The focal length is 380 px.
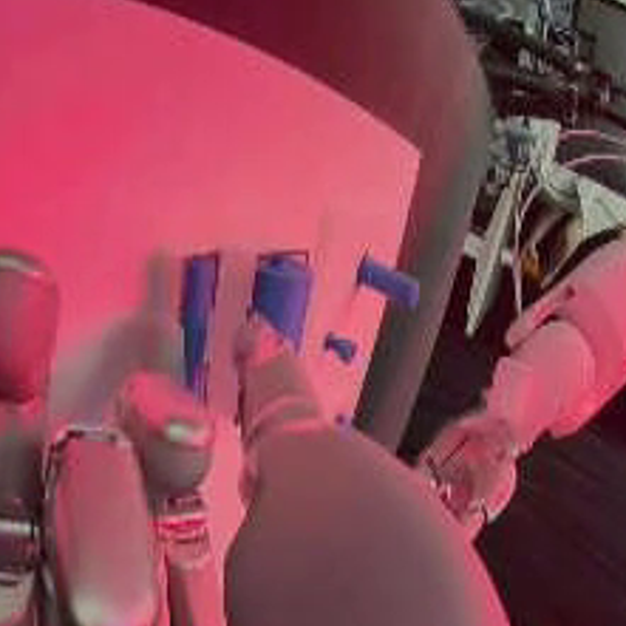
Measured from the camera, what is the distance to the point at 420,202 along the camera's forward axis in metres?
0.393

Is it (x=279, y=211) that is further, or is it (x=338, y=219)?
(x=338, y=219)

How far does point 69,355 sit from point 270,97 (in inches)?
4.67

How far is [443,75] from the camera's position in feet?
1.180

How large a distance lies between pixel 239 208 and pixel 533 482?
182.7 cm

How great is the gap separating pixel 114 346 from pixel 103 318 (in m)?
0.010

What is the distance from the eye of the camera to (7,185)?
0.261ft

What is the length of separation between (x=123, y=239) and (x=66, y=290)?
2.4cm

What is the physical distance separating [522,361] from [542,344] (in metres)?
0.027

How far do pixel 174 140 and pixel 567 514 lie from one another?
1918 mm

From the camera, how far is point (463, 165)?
0.533 m

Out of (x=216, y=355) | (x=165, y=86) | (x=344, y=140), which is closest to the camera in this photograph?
(x=165, y=86)

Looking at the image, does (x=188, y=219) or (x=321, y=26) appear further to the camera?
(x=321, y=26)

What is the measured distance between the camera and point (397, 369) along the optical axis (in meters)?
0.548

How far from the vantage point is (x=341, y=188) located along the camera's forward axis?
23.6 cm

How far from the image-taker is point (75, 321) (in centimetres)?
10.7

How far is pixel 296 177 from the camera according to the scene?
0.633 ft

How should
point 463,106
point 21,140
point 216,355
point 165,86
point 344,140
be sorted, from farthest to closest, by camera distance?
point 463,106 > point 344,140 > point 216,355 > point 165,86 > point 21,140

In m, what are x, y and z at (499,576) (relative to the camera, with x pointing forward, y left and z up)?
(1.059, -0.646, -0.632)

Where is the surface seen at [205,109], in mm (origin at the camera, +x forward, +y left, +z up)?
(134, 36, 62)

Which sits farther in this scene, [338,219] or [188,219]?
[338,219]

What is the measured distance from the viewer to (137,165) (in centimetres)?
11.5

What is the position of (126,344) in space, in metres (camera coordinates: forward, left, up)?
(0.127, 0.067, -0.007)
